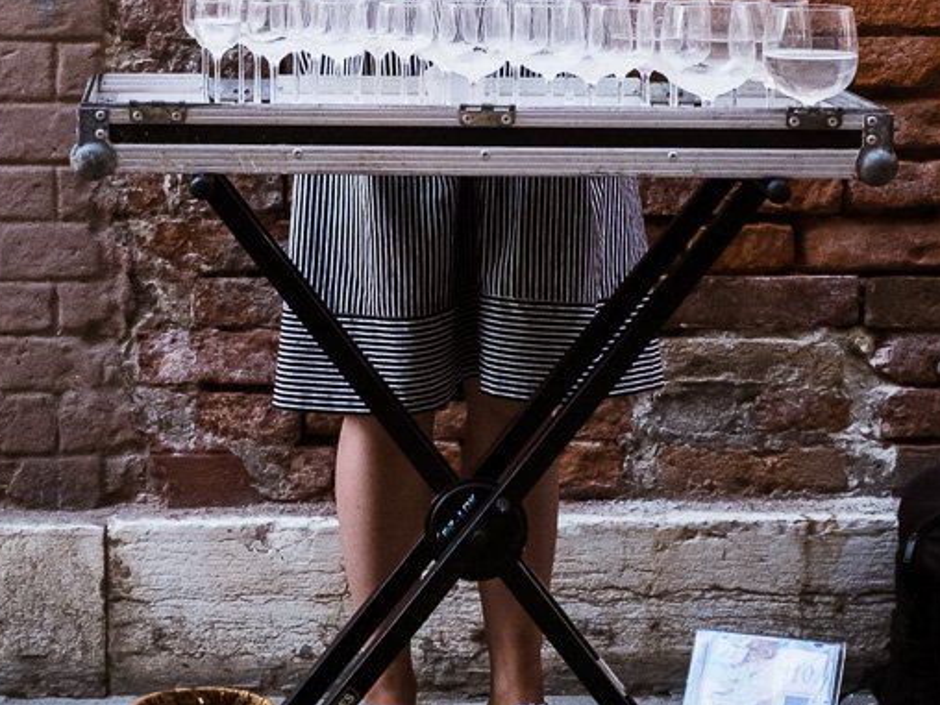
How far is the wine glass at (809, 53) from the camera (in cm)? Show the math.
Endpoints: (804, 1), (805, 104)
Actual span ≈ 12.4 cm
Span in pixels = sqrt((805 - 804)^2 + (104 - 1)^2) = 103 px
Focal length ≈ 2400 px
Distance from the camera = focal length * actual span / span in pixels = 2400 * 12.4 / 103 = 288.9 cm
